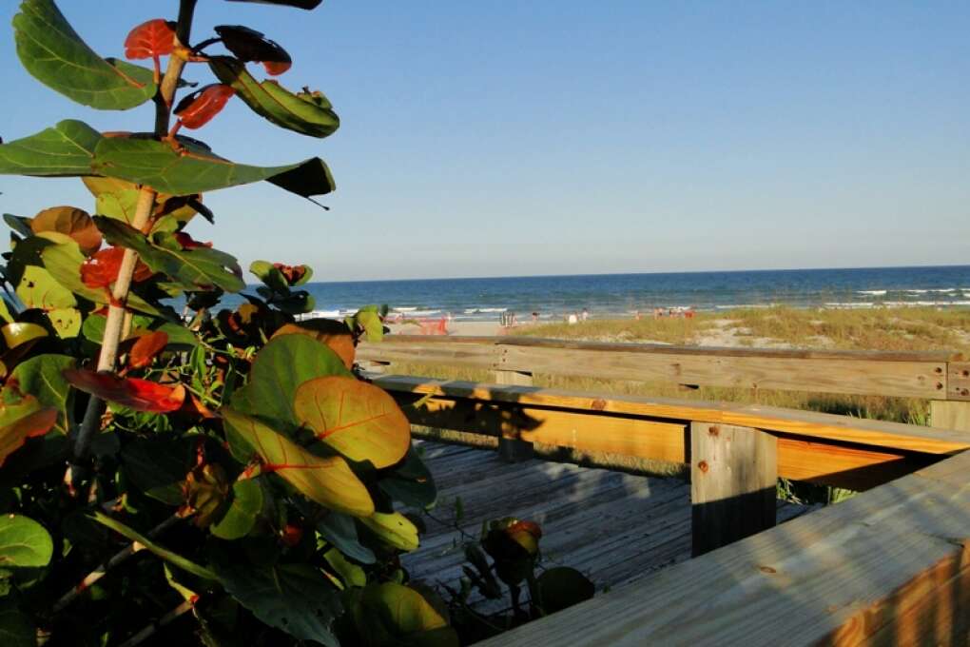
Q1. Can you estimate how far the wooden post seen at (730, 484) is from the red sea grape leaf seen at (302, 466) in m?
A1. I get 0.88 metres.

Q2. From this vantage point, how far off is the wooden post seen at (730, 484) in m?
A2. Estimated at 1.57 metres.

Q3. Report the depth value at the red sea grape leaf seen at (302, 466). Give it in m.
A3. I'd say 0.82 metres.

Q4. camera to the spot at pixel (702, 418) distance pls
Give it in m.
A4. Maybe 1.62 metres.

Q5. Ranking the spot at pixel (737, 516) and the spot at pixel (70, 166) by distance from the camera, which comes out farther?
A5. The spot at pixel (737, 516) is further away.

